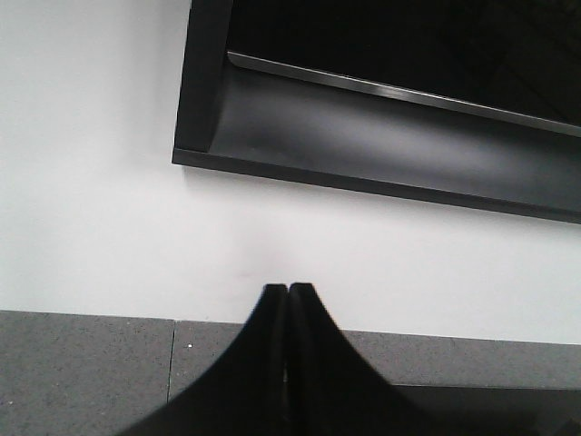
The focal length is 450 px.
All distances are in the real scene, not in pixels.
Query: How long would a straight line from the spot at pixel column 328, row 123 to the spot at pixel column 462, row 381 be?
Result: Best guess: 18.9 in.
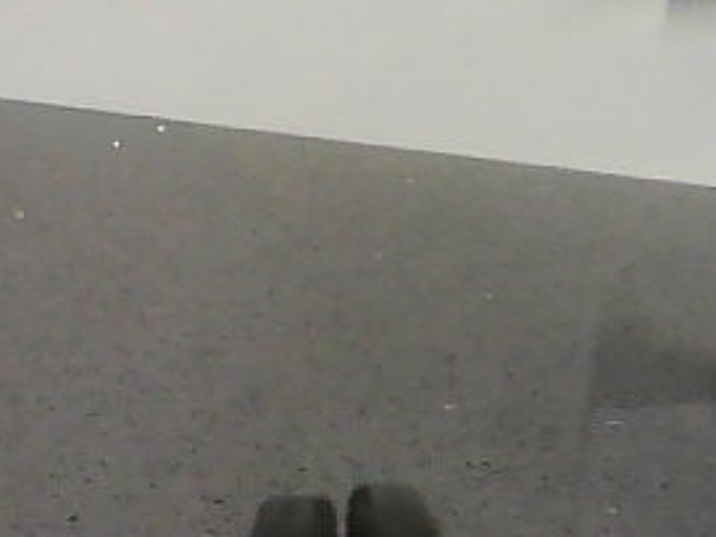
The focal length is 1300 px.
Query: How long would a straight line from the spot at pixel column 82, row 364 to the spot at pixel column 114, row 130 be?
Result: Best guess: 9.7 in.
